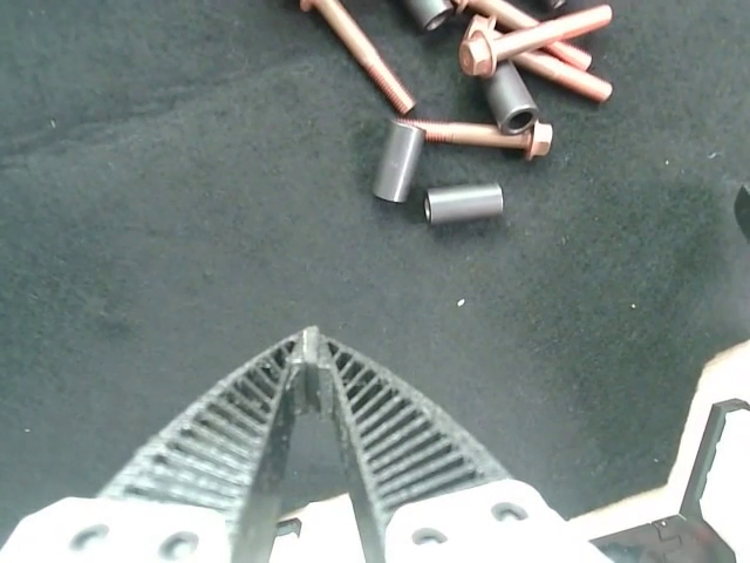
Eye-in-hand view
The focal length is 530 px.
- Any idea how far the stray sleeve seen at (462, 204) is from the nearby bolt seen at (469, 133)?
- 3.3 centimeters
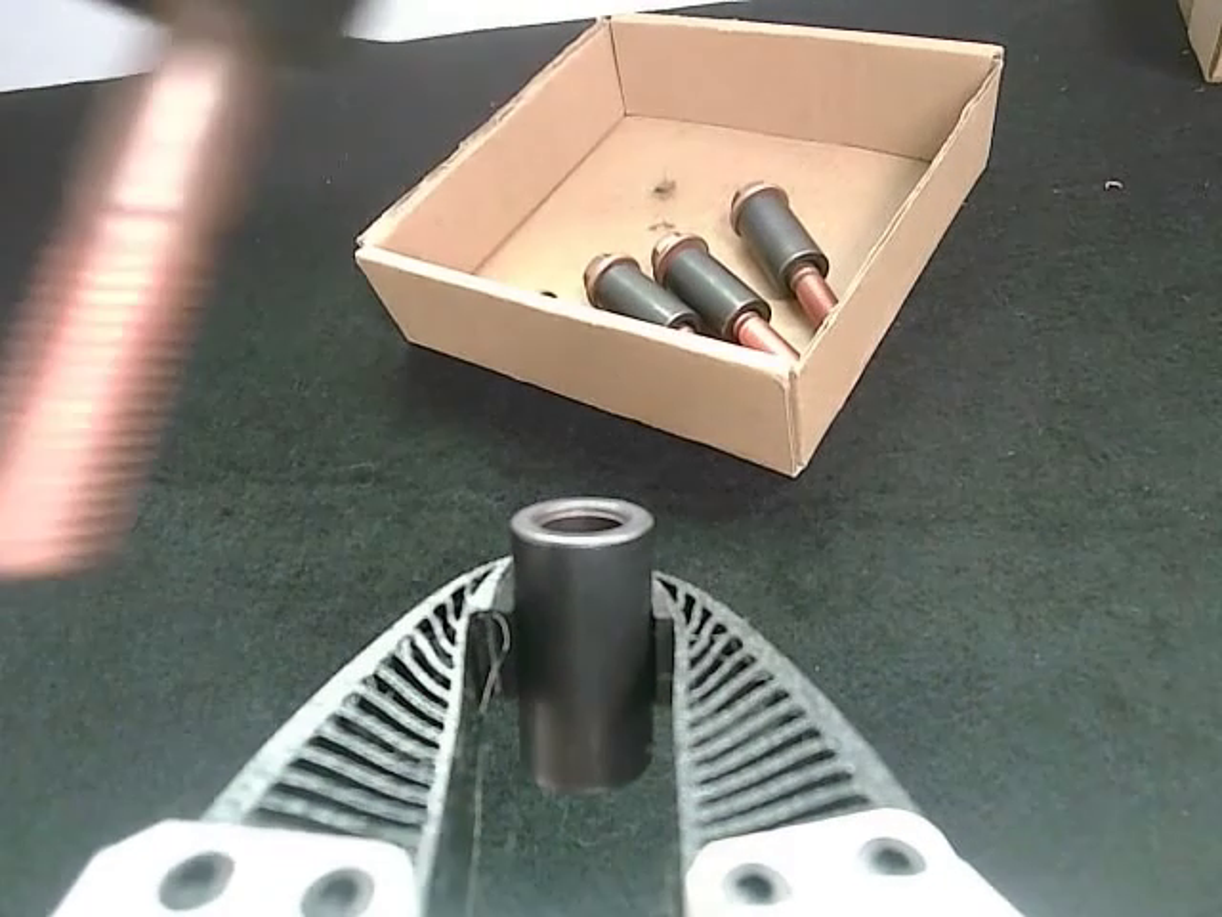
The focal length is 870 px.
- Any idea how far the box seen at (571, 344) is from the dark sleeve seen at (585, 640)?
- 14.1 centimeters
